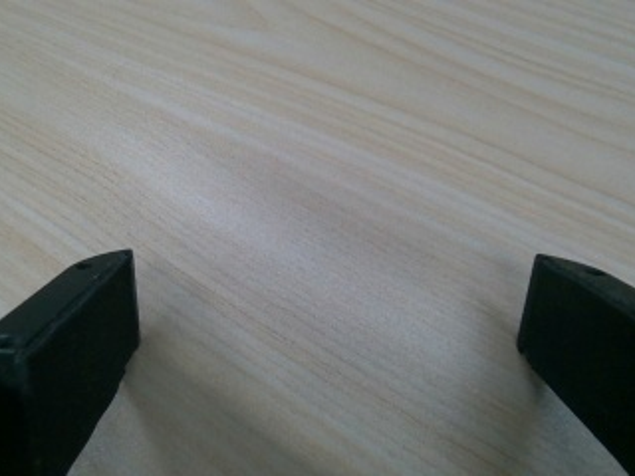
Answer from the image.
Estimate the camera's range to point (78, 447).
Maybe 6.5 centimetres.
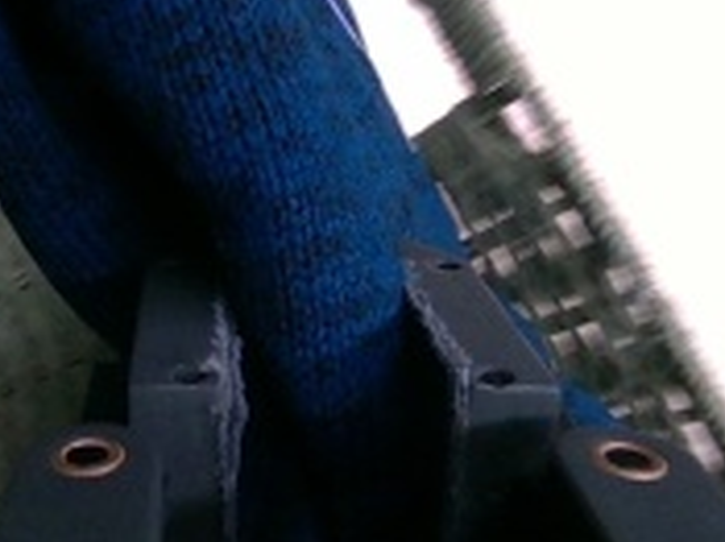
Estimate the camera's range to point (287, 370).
Maybe 9.0 centimetres.
